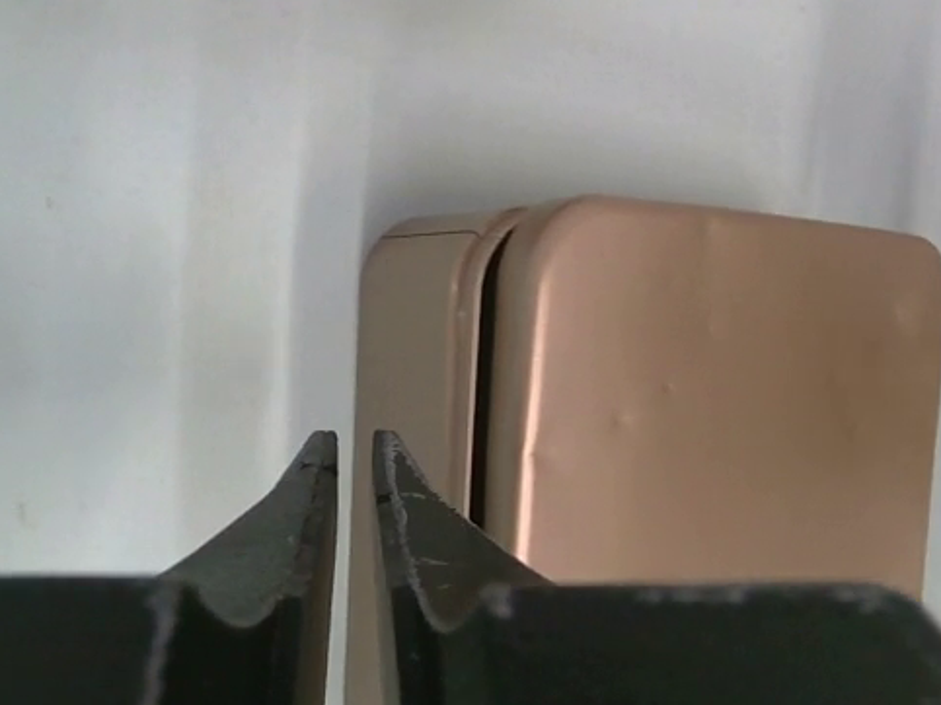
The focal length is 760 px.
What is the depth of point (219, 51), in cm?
20.4
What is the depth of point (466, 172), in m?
0.241
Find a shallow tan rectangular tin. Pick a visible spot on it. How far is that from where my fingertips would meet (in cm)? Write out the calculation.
Where the fingertips would meet: pixel (351, 449), depth ≈ 14.9 cm
Shallow tan rectangular tin: pixel (669, 392), depth ≈ 19.7 cm
Ahead = object depth - fingertip depth = 19.7 - 14.9 = 4.8 cm
Right of the fingertips ≈ 8.2 cm
Down from the fingertips ≈ -0.9 cm
Total distance = √(ahead² + right² + down²) = √(4.8² + 8.2² + (-0.9)²) = 9.5 cm
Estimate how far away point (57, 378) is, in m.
0.195
